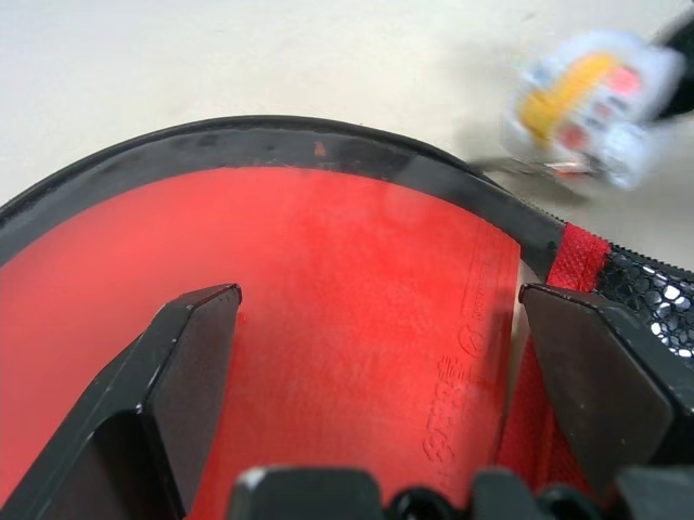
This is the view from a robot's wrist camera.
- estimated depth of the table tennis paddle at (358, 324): 0.108 m
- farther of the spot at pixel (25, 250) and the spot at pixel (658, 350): the spot at pixel (25, 250)
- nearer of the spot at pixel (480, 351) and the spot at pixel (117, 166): the spot at pixel (480, 351)
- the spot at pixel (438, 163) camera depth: 0.135 m
